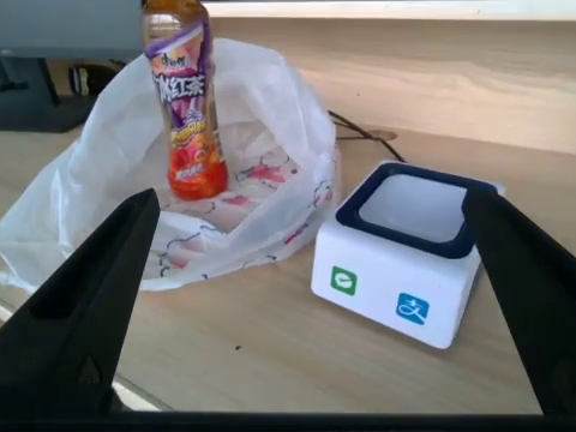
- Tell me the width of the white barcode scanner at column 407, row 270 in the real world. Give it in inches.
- 3.8 inches
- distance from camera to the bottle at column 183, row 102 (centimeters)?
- 36.5 centimeters
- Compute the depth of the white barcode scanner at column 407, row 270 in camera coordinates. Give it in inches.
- 9.3 inches
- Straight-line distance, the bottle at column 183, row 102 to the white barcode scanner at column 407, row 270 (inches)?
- 10.0 inches
